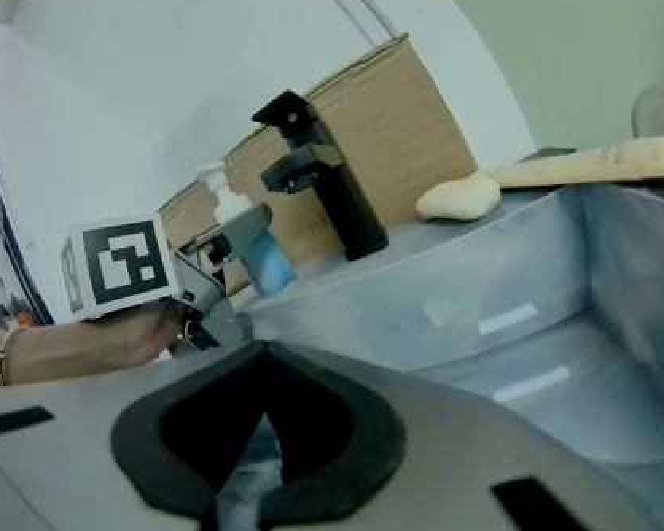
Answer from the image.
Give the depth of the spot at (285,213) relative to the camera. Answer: Somewhere near 34.0 cm.
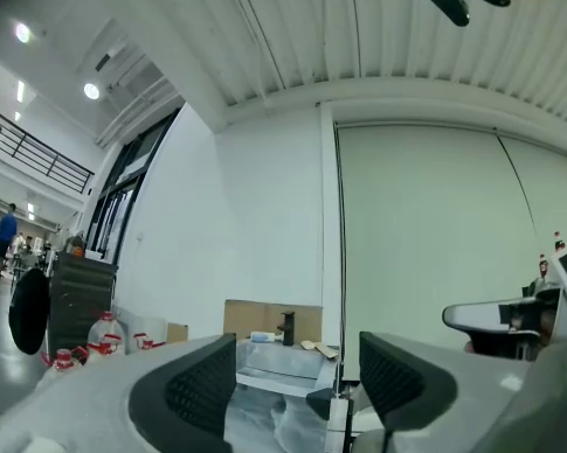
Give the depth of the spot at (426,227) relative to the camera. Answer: Somewhere near 99.7 cm.
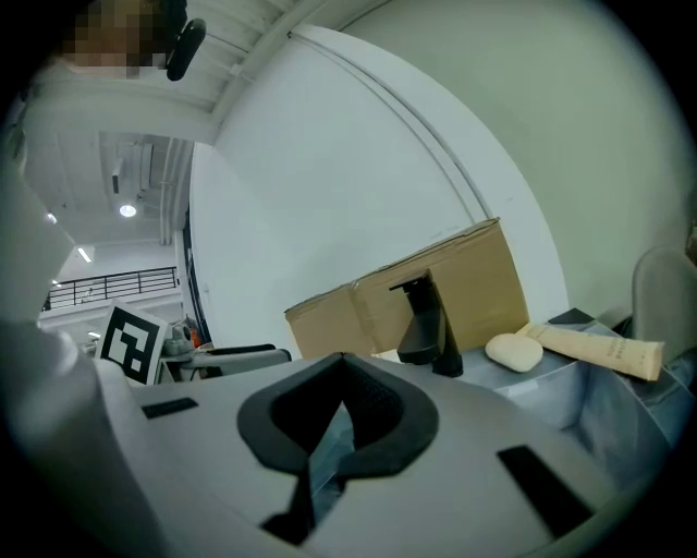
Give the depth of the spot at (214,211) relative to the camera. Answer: Somewhere near 103.1 cm.
